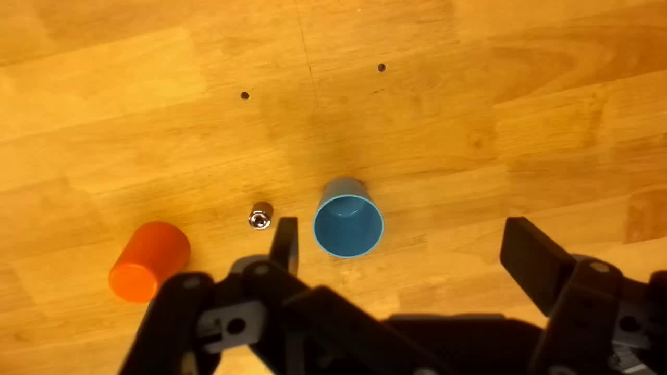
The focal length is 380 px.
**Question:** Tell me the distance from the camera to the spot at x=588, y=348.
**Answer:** Estimated at 0.076 metres.

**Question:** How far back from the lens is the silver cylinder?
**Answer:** About 0.471 metres.

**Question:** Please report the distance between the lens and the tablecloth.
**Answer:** This photo doesn't show any tablecloth.

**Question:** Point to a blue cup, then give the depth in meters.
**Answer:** x=348, y=229, 0.470 metres

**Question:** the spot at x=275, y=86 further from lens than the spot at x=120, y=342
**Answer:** No

